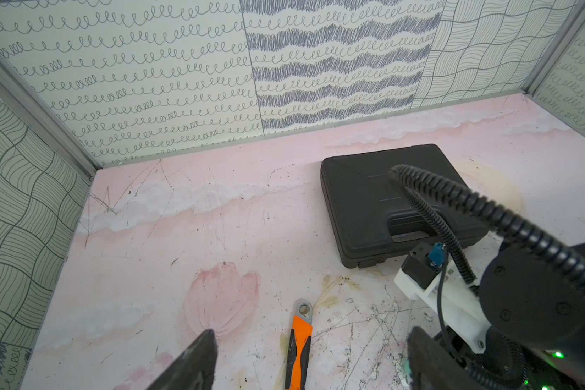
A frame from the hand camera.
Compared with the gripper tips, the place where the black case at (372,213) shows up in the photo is higher.
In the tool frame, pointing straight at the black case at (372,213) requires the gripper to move down.
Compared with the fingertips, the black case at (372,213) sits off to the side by 9 centimeters to the right.
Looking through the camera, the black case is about 36 centimeters away.
